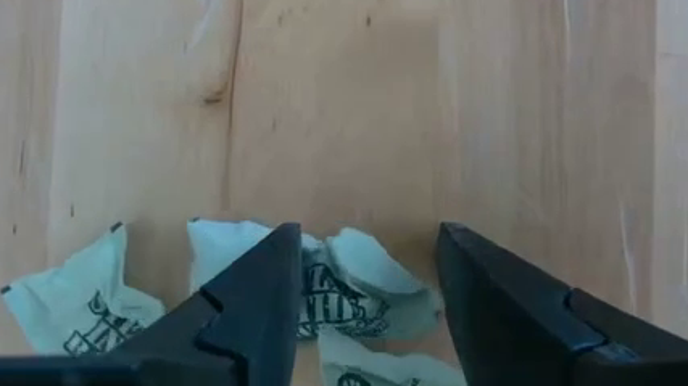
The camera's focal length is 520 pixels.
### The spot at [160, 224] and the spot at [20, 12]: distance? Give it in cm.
5.9

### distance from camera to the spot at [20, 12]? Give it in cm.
11.4

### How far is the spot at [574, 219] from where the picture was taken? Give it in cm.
10.2

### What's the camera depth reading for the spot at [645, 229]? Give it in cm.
10.1

